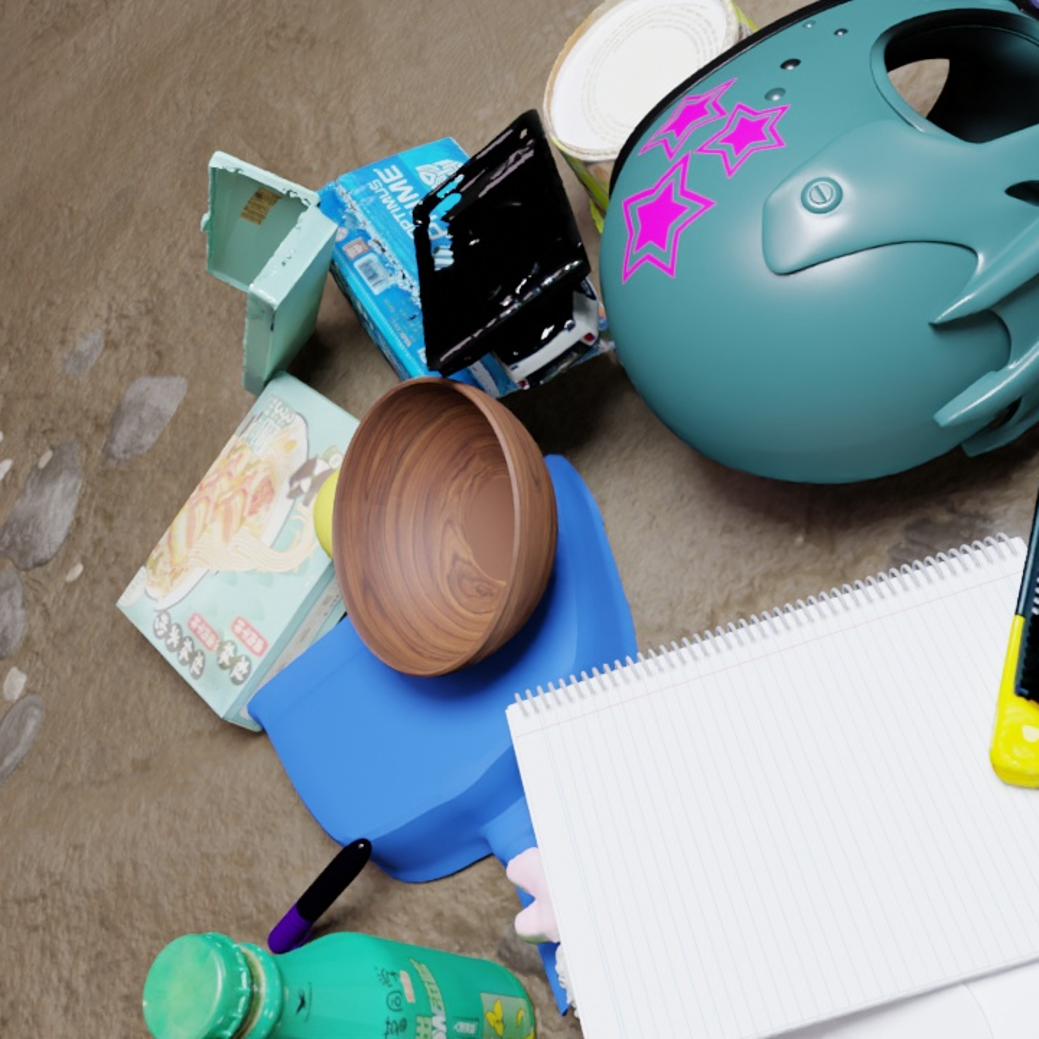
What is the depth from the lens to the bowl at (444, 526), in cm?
66.8
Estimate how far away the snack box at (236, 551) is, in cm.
84.2
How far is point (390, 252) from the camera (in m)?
0.757
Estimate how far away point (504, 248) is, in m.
0.652
